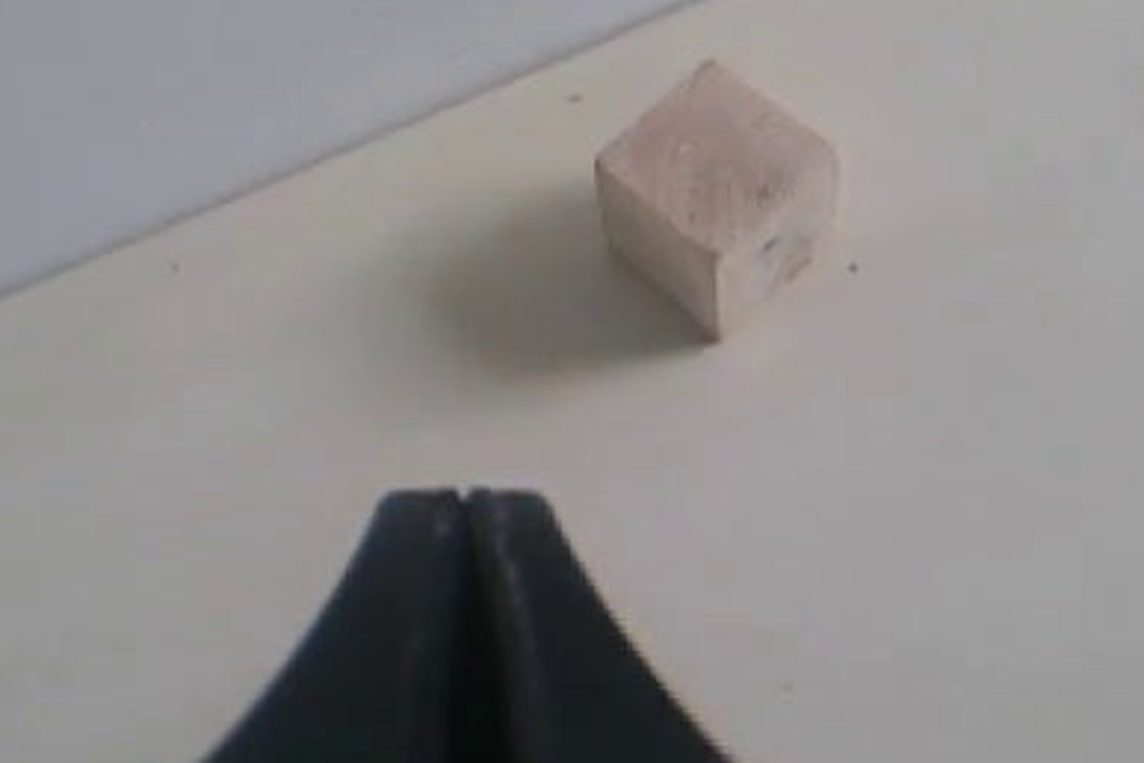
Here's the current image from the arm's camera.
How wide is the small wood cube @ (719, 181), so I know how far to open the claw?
5.2 cm or so.
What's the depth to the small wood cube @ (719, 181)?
I'd say 32.2 cm.
